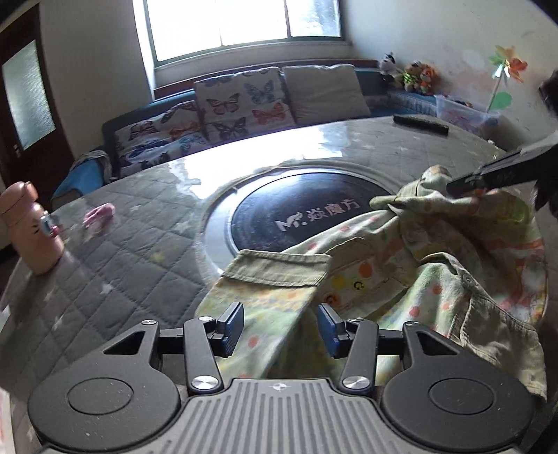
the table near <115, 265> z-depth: 291 mm.
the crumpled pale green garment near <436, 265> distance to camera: 192 mm.
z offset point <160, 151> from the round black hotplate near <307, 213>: 1062 mm.
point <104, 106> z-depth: 1369 mm.
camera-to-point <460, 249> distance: 215 mm.
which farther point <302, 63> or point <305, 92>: Point <302, 63>.
